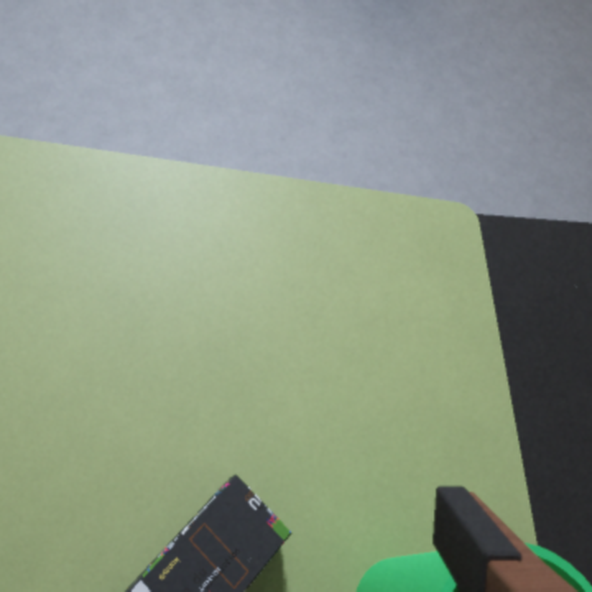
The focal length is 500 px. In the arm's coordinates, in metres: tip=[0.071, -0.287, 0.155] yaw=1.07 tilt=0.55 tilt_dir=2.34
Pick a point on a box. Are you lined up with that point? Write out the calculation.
Box: pixel (217, 546)
Spot straight below the gripper: (185, 514)
Error right in the picture ≈ 0.013 m
Error up in the picture ≈ -0.012 m
Picture right, in the arm's axes = (cos(yaw), sin(yaw)) = (cos(1.07), sin(1.07)) = (0.480, 0.877)
Picture up, in the arm's axes = (-sin(yaw), cos(yaw)) = (-0.877, 0.480)
Move = error right × picture right + error up × picture up = 0.013 × (0.480, 0.877) + (-0.012) × (-0.877, 0.480) = (0.017, 0.006) m
Target = tip + move = (0.071, -0.287) + (0.017, 0.006) = (0.088, -0.281) m
Length of the move = √(0.017² + 0.006²) = 0.018 m
Lined up (within 0.02 m)? 0.018 < 0.02, so yes
